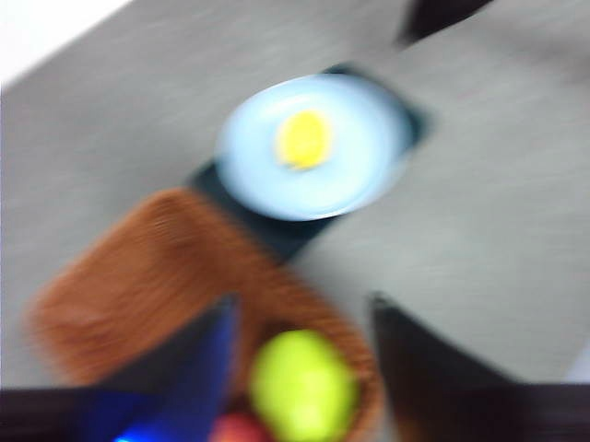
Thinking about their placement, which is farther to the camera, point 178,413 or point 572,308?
point 572,308

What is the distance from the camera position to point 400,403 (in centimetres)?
10.2

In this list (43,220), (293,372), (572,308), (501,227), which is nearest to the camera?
(293,372)

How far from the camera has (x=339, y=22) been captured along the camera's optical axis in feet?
1.994

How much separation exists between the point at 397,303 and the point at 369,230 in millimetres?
84

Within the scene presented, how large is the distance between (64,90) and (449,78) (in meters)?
0.541

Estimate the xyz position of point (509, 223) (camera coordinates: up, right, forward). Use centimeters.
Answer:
(-0.2, 21.3, 43.3)

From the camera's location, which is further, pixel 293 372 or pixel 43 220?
pixel 43 220

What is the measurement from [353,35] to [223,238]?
36.2 cm

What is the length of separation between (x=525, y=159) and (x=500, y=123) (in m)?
0.055

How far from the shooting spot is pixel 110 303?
17.09 inches

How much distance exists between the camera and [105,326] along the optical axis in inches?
16.68

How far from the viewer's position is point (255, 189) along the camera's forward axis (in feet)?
1.554

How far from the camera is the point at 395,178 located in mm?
475

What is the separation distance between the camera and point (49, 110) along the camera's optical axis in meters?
0.603

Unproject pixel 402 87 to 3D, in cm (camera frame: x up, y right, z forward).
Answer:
(17.2, 12.8, 53.5)

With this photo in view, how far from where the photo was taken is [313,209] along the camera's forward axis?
1.526 ft
